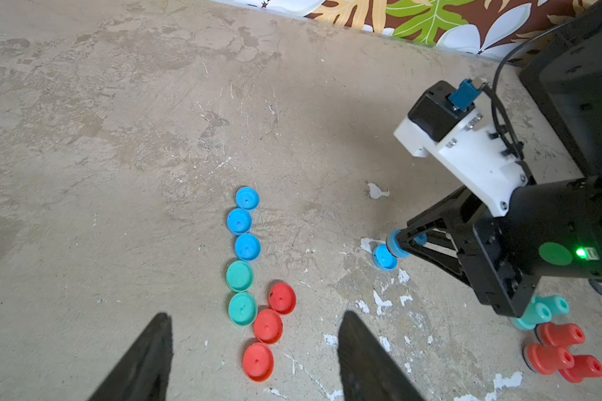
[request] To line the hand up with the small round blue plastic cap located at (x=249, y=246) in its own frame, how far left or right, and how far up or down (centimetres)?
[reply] Left 1 centimeter, down 13 centimeters
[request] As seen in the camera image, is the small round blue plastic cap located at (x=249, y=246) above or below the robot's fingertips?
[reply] Above
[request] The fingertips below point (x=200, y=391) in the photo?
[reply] No
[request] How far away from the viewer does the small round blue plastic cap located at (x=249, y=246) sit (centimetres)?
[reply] 31 centimeters
